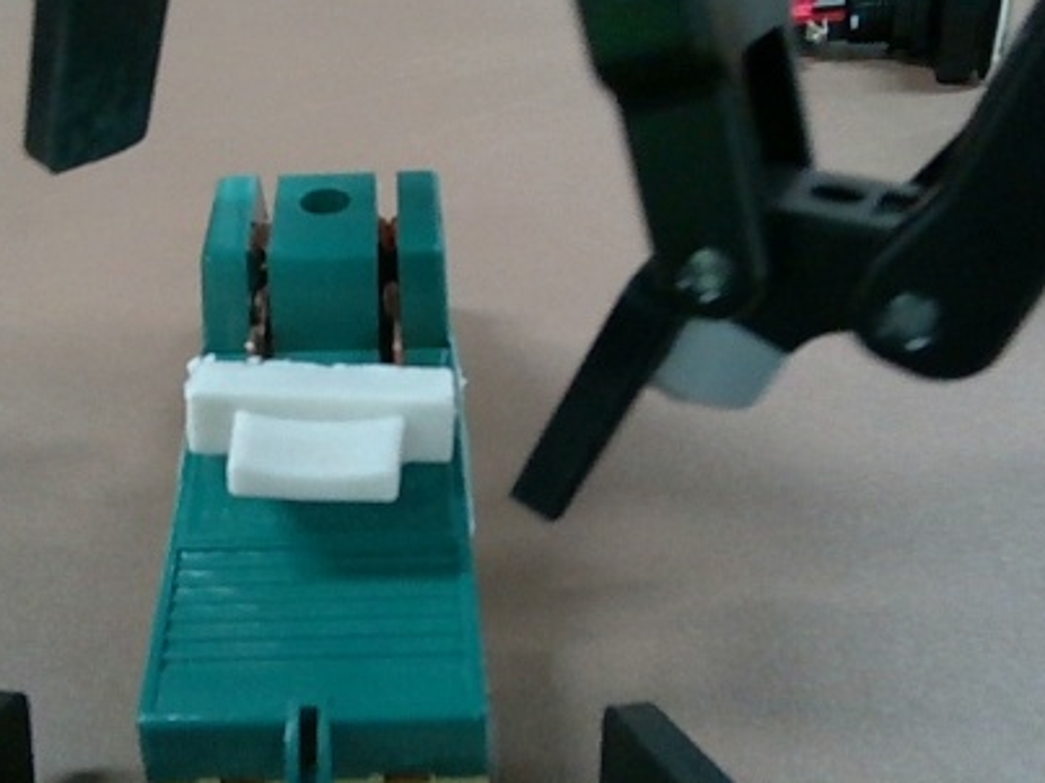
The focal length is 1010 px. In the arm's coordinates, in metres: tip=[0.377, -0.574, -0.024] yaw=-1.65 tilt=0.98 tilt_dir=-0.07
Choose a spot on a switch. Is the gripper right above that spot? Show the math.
Switch: at (320, 607)
Going straight down, the gripper lands at: (323, 738)
Error right in the image ≈ 0.002 m
Error up in the image ≈ -0.006 m (measured in the arm's xy plane; from this camera angle, the point appears above the landing spot)
Image right, in the arm's axes = (cos(yaw), sin(yaw)) = (cos(-1.65), sin(-1.65)) = (-0.079, -0.997)
Image up, in the arm's axes = (-sin(yaw), cos(yaw)) = (0.997, -0.079)
Move = error right × image right + error up × image up = 0.002 × (-0.079, -0.997) + (-0.006) × (0.997, -0.079) = (-0.006, -0.002) m
Goal = tip + move = (0.377, -0.574) + (-0.006, -0.002) = (0.371, -0.576) m
Distance to move = √((-0.006)² + (-0.002)²) = 0.006 m
Lined up (within 0.02 m)? 0.006 < 0.02, so yes
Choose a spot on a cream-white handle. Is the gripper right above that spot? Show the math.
Cream-white handle: at (320, 431)
Going straight down, the gripper lands at: (323, 738)
Error right in the image ≈ 0.003 m
Error up in the image ≈ 0.011 m
Image right, in the arm's axes = (cos(yaw), sin(yaw)) = (cos(-1.65), sin(-1.65)) = (-0.079, -0.997)
Image up, in the arm's axes = (-sin(yaw), cos(yaw)) = (0.997, -0.079)
Move = error right × image right + error up × image up = 0.003 × (-0.079, -0.997) + 0.011 × (0.997, -0.079) = (0.011, -0.004) m
Goal = tip + move = (0.377, -0.574) + (0.011, -0.004) = (0.388, -0.578) m
Distance to move = √(0.011² + (-0.004)²) = 0.012 m
Lined up (within 0.02 m)? 0.012 < 0.02, so yes
